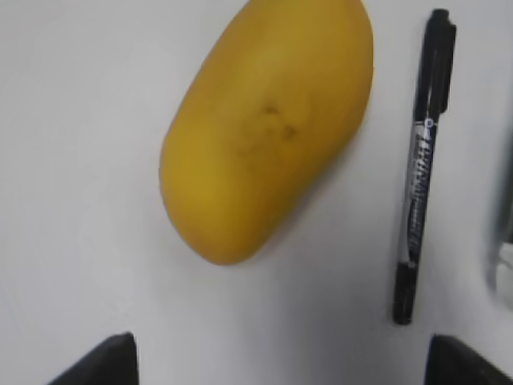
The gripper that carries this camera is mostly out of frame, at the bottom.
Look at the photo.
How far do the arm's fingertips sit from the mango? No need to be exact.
0.10 m
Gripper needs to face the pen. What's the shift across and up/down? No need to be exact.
right 0.07 m, up 0.07 m
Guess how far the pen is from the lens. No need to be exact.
0.22 m
